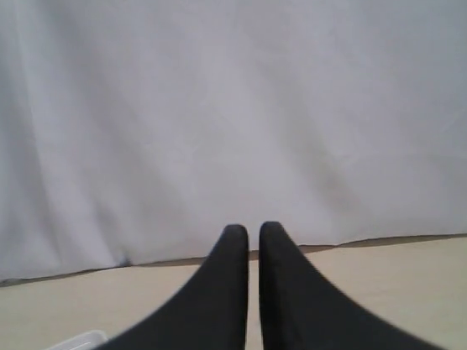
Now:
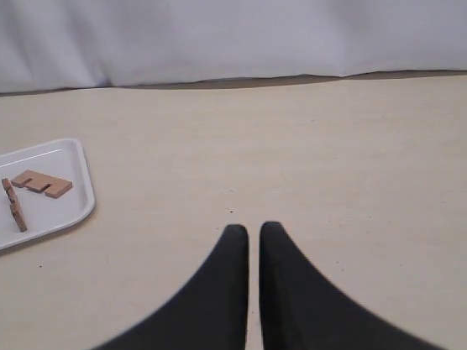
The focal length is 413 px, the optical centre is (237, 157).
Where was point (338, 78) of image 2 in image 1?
[333, 247]
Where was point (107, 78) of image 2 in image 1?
[127, 259]
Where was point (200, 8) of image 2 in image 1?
[207, 197]
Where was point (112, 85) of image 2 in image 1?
[132, 264]
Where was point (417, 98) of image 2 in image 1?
[404, 265]
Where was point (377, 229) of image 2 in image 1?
out of view
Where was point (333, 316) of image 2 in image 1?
on the gripper
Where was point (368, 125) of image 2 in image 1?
[364, 298]
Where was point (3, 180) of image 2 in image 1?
out of view
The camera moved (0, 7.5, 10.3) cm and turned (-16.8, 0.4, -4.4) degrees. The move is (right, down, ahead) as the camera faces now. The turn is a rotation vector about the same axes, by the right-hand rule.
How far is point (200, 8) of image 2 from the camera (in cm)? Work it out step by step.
Same point in image 1: (207, 197)
Lens distortion: small
Without the rotation = (207, 197) rotated by (16.8, -0.4, 4.4) degrees = (205, 72)
Parallax in y = 72 − 8 = 64 px
Pixels from centre = 72 − 157 = -85 px
Depth = (focal length × move down − pixels from centre × move ahead) ÷ parallax = (413 × 7.5 − (-85) × 10.3) ÷ 64 = (3097.5 − (-875.5)) ÷ 64 = 3973 ÷ 64 = 62.1 cm
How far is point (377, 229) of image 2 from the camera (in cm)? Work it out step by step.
Same point in image 1: out of view, so can't triangulate
Depth ≈ 38.3 cm
